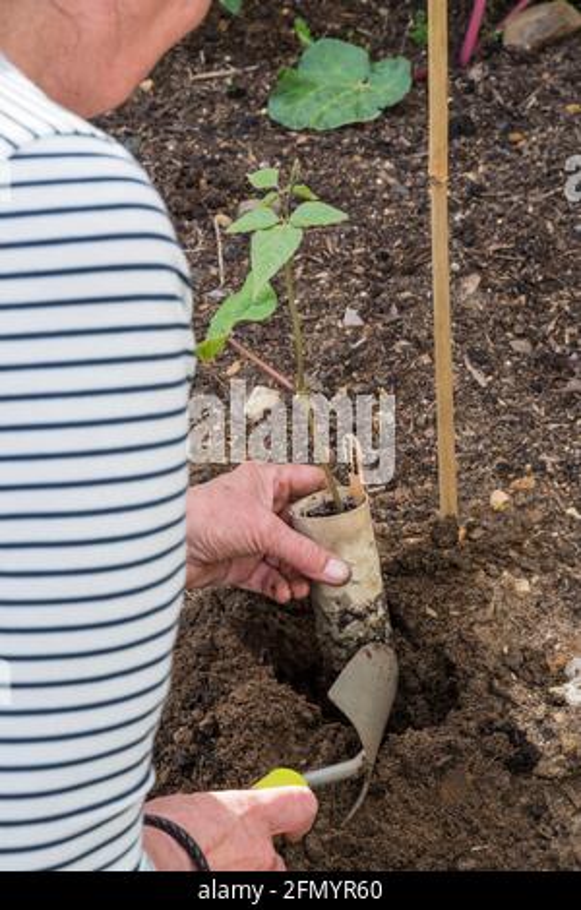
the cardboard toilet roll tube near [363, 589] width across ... 4 centimetres
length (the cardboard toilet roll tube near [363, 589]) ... 10 centimetres
